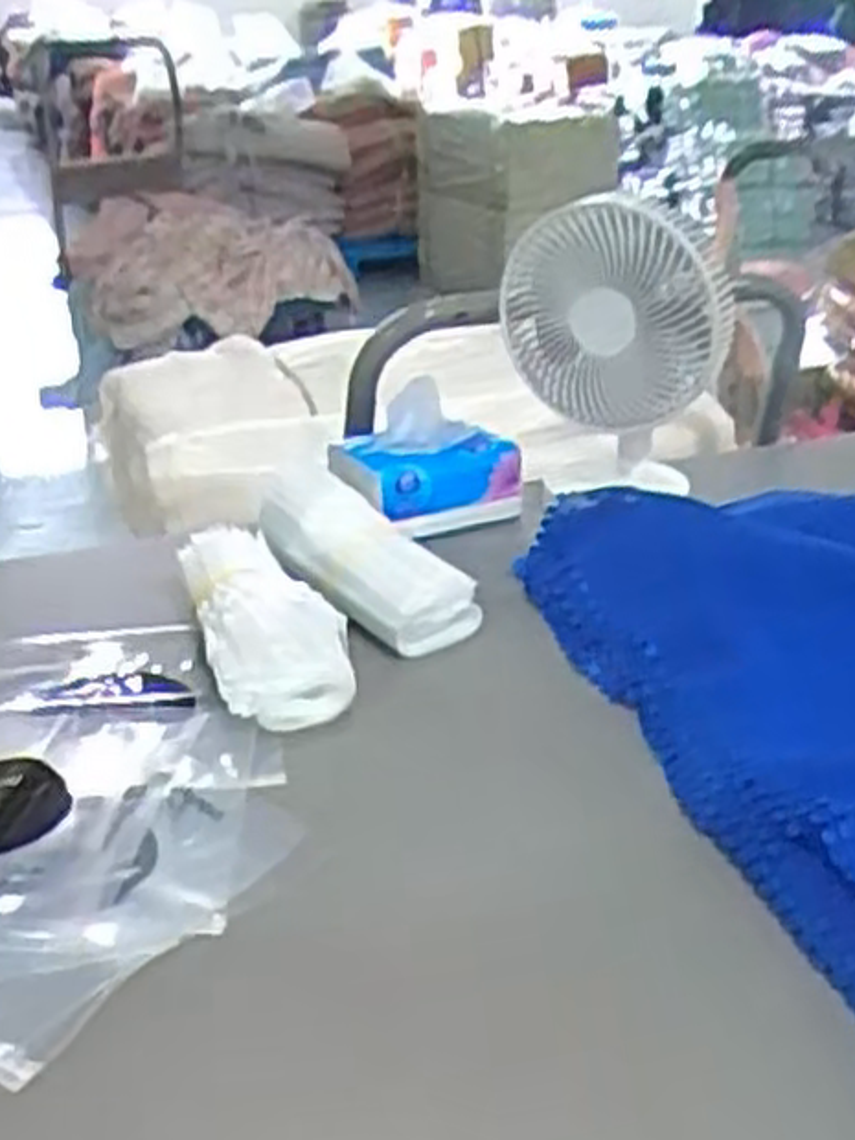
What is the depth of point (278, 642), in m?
0.84
